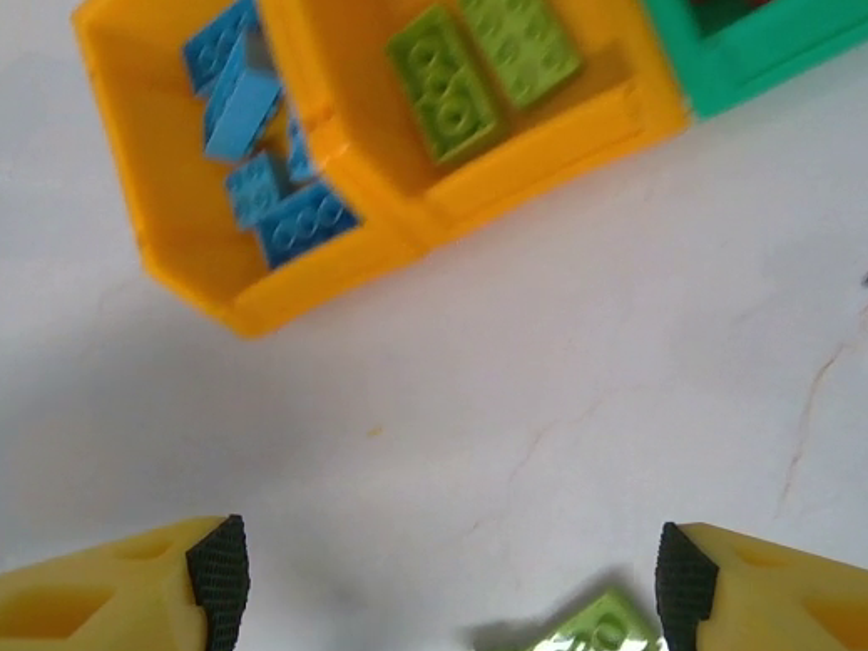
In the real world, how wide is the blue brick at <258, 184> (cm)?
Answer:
3.5 cm.
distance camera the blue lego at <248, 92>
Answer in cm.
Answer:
32.5 cm.
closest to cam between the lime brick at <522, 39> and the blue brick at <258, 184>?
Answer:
The lime brick.
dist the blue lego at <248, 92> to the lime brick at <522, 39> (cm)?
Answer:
13.8 cm.
